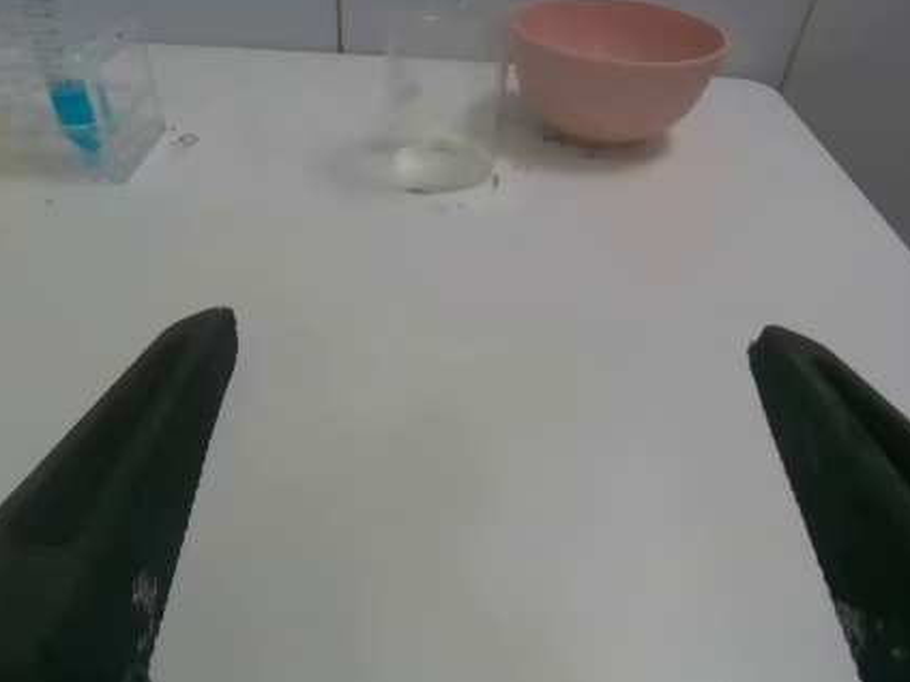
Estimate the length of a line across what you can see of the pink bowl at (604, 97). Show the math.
True size ≈ 12.6 cm
Opposite edges: (516, 70), (713, 70)
Size in pixels = 713 - 516 = 197 px
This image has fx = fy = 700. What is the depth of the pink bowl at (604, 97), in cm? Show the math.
Depth = focal length * true size / size in pixels = 700 * 12.6 / 197 = 44.8 cm
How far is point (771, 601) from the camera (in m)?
0.240
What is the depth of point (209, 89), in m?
0.557
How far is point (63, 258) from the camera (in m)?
0.378
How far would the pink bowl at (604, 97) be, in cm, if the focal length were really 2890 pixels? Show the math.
Depth = focal length * true size / size in pixels = 2890 * 12.6 / 197 = 184.8 cm
